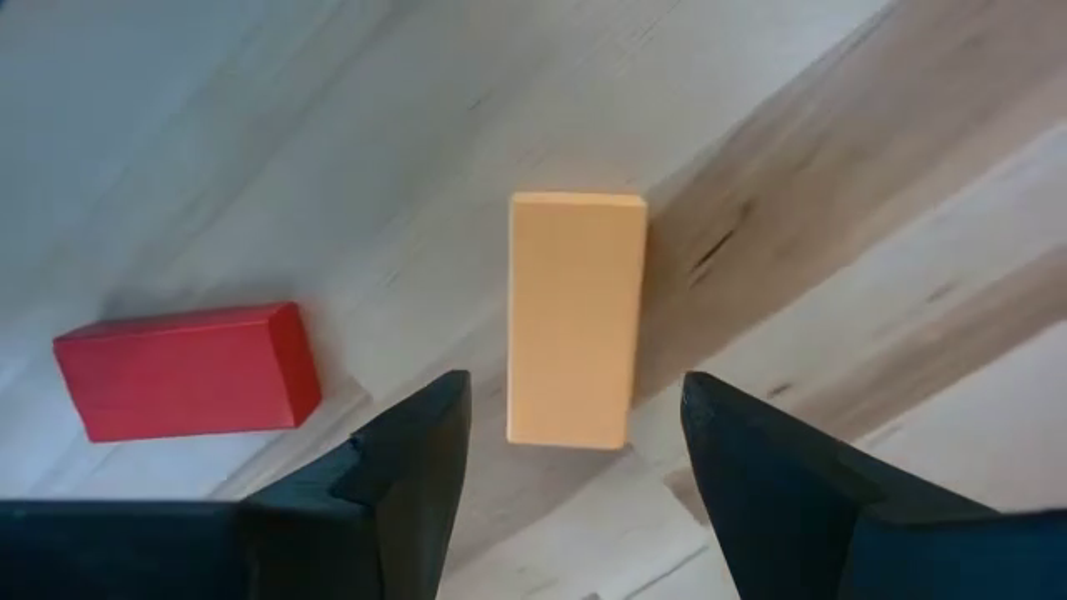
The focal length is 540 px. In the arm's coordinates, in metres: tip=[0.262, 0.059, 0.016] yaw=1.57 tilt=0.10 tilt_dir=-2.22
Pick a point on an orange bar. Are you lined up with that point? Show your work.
Orange bar: at (576, 317)
Where the gripper would land: (587, 362)
Error right in the image: about -0.003 m
Error up in the image: about 0.011 m
Image right, in the arm's axes = (cos(yaw), sin(yaw)) = (cos(1.57), sin(1.57)) = (0.001, 1.000)
Image up, in the arm's axes = (-sin(yaw), cos(yaw)) = (-1.000, 0.001)
Move = error right * image right + error up * image up = -0.003 * (0.001, 1.000) + 0.011 * (-1.000, 0.001) = (-0.011, -0.003) m
New position = tip + move = (0.262, 0.059) + (-0.011, -0.003) = (0.251, 0.056) m
Length of the move = sqrt((-0.011)^2 + (-0.003)^2) = 0.011 m
Lined up (within 0.02 m)? 0.011 < 0.02, so yes
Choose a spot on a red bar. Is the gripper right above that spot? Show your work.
Red bar: at (185, 370)
Where the gripper would land: (587, 362)
Error right in the image: about -0.102 m
Error up in the image: about -0.006 m
Image right, in the arm's axes = (cos(yaw), sin(yaw)) = (cos(1.57), sin(1.57)) = (0.001, 1.000)
Image up, in the arm's axes = (-sin(yaw), cos(yaw)) = (-1.000, 0.001)
Move = error right * image right + error up * image up = -0.102 * (0.001, 1.000) + (-0.006) * (-1.000, 0.001) = (0.006, -0.102) m
New position = tip + move = (0.262, 0.059) + (0.006, -0.102) = (0.268, -0.043) m
Length of the move = sqrt(0.006^2 + (-0.102)^2) = 0.102 m
Lined up (within 0.02 m)? 0.102 >= 0.02, so no
